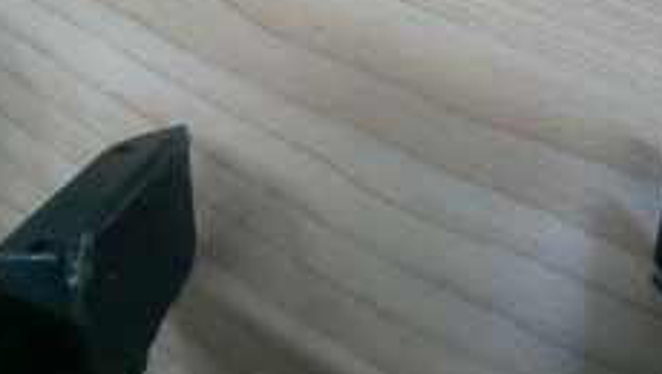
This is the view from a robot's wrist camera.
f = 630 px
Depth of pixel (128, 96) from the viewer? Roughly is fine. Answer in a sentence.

It's 12 cm away.

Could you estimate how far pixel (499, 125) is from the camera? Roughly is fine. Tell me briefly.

Estimated at 11 cm.

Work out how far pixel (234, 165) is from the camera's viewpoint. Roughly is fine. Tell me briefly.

Around 11 cm.

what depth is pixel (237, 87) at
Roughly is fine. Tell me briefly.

Looks like 12 cm.

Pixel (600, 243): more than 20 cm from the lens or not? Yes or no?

no

